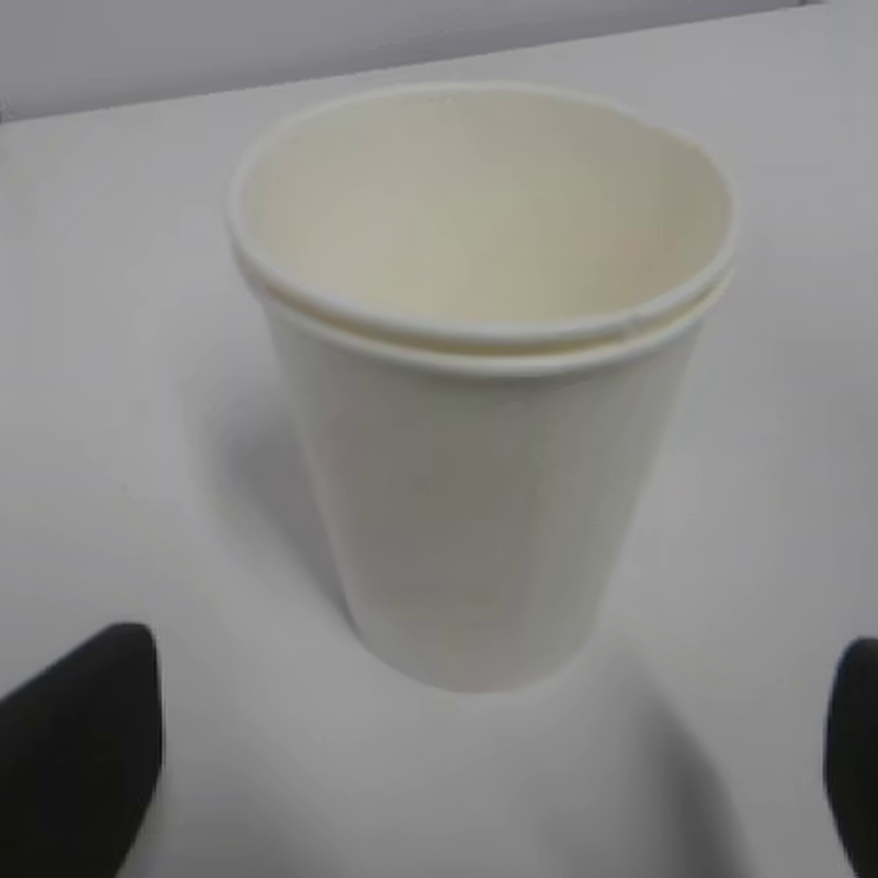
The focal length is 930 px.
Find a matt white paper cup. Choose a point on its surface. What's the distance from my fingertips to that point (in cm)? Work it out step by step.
Where the fingertips would meet: at (505, 673), depth ≈ 12.0 cm
Matt white paper cup: at (484, 265), depth ≈ 17.0 cm
Ahead = object depth - fingertip depth = 17.0 - 12.0 = 5.0 cm
Right of the fingertips ≈ -0.3 cm
Down from the fingertips ≈ -6.1 cm
Total distance = sqrt(ahead^2 + right^2 + down^2) = sqrt(5.0^2 + (-0.3)^2 + (-6.1)^2) = 7.9 cm
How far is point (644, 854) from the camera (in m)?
0.141
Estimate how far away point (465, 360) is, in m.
0.106
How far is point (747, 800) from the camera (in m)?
0.148
